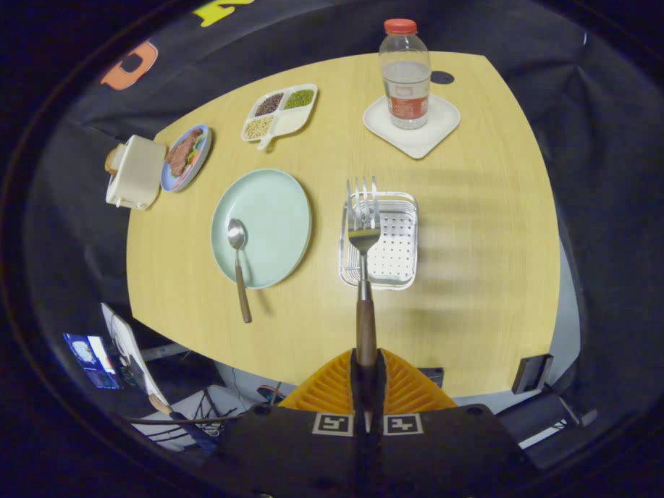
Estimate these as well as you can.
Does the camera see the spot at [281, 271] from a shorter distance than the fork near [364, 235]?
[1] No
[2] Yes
1
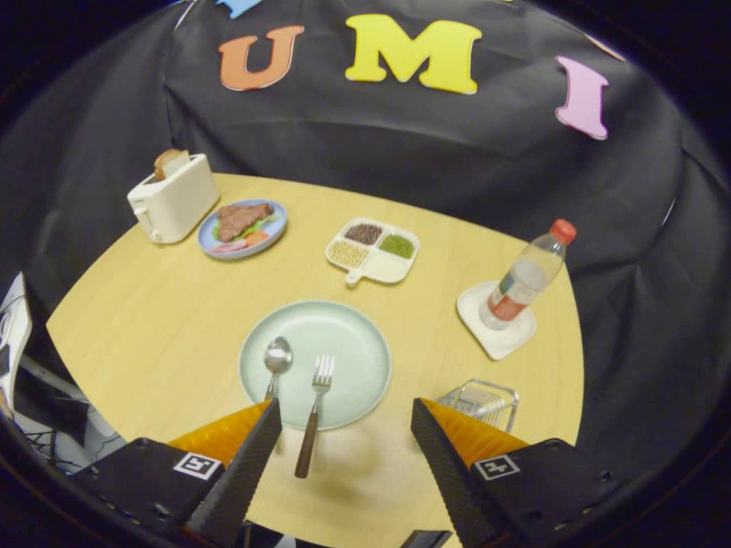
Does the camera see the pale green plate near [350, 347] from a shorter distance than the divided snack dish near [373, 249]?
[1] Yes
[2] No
1
